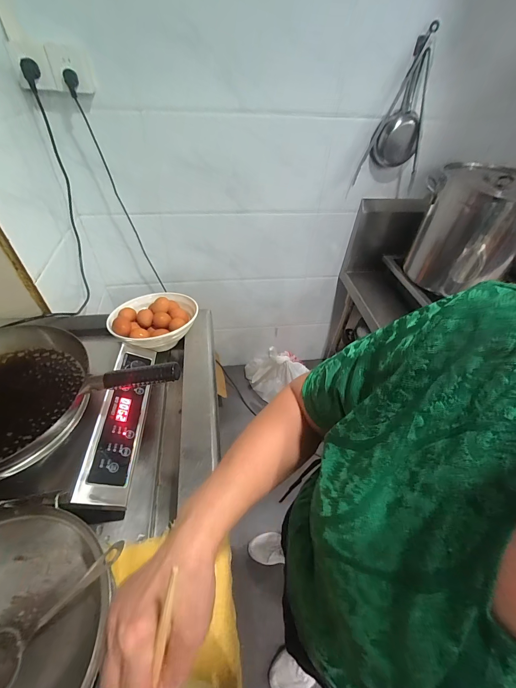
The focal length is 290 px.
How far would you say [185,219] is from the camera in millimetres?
1069

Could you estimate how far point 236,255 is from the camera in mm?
1214

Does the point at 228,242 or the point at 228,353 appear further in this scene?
the point at 228,353

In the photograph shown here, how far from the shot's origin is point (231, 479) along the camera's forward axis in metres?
0.297

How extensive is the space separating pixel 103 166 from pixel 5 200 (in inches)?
11.52

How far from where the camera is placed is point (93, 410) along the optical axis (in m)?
0.571

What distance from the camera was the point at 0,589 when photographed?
0.401 m

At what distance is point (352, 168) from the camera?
3.377 ft

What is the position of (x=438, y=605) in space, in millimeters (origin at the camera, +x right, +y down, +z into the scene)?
(106, 153, 170)

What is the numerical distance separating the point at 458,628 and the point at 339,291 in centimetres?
125.9

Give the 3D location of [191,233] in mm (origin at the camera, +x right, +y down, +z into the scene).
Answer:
(-253, -421, 1115)

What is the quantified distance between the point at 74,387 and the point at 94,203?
0.724 m

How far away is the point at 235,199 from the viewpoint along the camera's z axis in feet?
3.397

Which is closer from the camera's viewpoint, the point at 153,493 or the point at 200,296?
the point at 153,493

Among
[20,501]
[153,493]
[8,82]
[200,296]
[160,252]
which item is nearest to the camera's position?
[20,501]

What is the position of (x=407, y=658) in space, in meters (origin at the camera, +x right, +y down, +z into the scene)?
(0.090, 0.189, 0.175)

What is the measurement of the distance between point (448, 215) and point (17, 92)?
1.247m

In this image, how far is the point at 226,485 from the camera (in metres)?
0.292

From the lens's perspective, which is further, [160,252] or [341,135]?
[160,252]

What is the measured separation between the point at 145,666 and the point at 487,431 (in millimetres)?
271

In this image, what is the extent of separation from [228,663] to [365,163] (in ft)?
4.058

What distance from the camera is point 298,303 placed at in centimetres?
143.7

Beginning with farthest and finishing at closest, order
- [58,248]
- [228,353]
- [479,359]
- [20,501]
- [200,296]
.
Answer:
[228,353] > [200,296] > [58,248] > [20,501] > [479,359]
